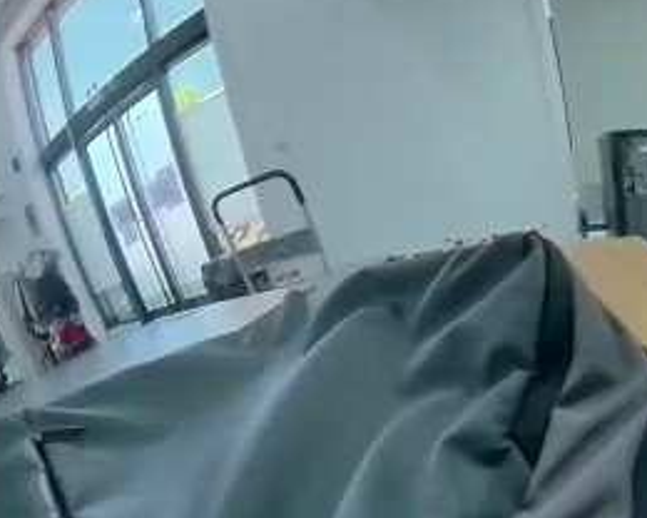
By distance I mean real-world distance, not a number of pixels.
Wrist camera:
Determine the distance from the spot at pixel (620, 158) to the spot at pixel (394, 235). 1.67 meters
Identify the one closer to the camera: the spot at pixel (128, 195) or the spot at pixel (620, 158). the spot at pixel (620, 158)
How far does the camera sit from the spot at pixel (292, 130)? 3.15 meters
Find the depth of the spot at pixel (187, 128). 3.92 meters
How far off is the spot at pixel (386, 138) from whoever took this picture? 2.81 meters
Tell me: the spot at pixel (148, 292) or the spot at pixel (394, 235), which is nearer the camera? the spot at pixel (394, 235)
